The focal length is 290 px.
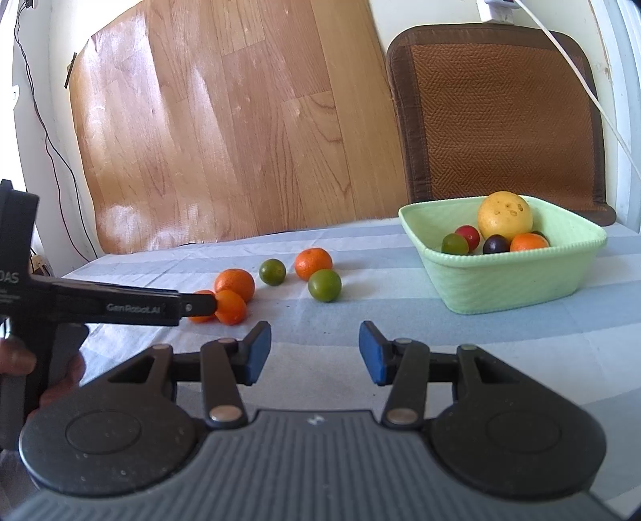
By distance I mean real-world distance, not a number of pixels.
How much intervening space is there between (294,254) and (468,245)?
22.3 cm

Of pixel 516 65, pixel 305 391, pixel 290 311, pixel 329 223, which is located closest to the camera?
pixel 305 391

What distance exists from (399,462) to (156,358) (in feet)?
0.233

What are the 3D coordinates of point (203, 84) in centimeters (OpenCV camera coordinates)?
(-20.0, -31.5, 45.5)

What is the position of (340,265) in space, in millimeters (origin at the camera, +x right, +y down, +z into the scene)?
(31, 9, 330)

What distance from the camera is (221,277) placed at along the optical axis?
0.907 ft

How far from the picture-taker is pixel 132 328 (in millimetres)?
270

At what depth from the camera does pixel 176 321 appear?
0.176m

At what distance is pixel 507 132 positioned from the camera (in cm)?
35.2

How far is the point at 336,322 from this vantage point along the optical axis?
0.751ft

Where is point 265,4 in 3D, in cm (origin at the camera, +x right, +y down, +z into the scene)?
(-8.0, -42.5, 36.4)

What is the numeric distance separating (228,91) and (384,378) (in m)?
0.516

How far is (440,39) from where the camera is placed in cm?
31.4

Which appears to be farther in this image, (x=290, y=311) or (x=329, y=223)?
(x=329, y=223)

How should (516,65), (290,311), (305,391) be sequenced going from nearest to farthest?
(305,391) < (290,311) < (516,65)

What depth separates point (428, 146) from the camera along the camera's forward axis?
39.9 cm

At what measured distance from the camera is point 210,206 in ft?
1.806

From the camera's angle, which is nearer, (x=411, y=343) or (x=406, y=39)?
(x=411, y=343)

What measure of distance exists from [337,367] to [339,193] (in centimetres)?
34.9

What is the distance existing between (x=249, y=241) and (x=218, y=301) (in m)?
0.276

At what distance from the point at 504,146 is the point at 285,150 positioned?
353 mm

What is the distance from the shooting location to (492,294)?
0.180 meters

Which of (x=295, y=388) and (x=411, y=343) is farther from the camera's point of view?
(x=295, y=388)
